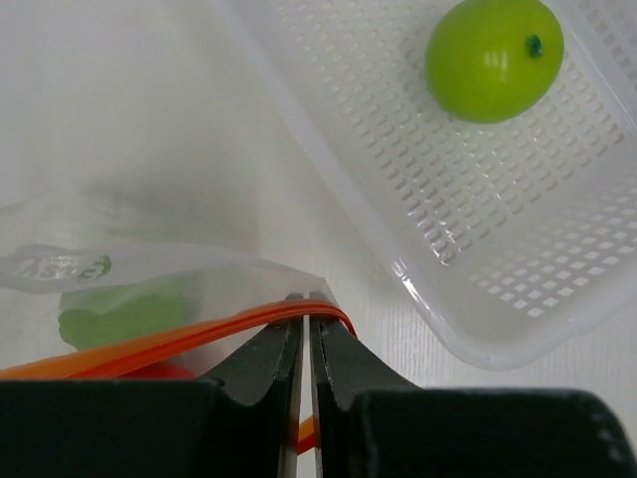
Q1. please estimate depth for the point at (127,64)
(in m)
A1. 0.32 m.

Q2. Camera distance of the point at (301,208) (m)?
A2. 0.32 m.

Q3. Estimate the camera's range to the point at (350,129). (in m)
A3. 0.32 m.

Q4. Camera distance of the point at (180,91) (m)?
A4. 0.32 m.

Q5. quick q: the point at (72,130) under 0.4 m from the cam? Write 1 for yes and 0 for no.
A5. 1

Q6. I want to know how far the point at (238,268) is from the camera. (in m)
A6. 0.32 m.

